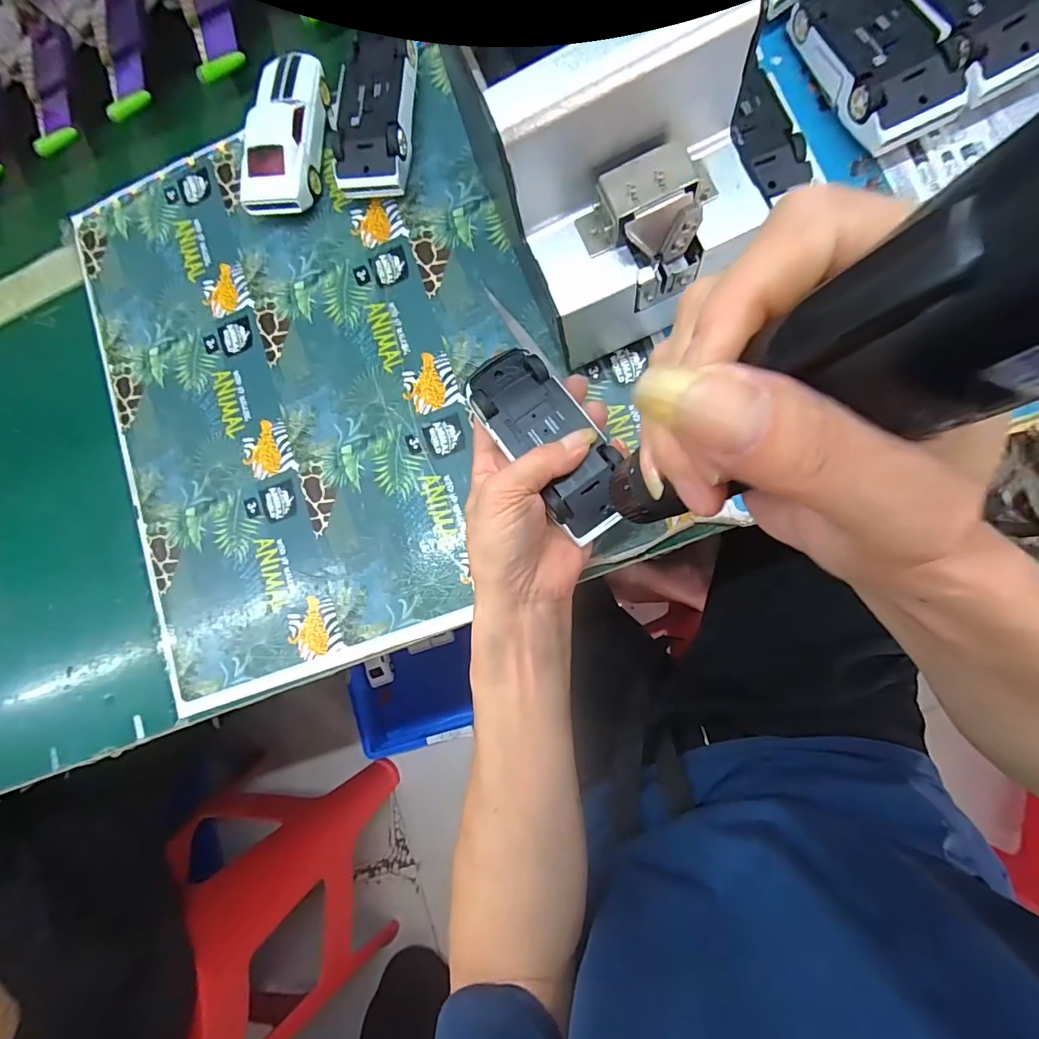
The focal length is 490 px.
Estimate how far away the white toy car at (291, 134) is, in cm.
38.6
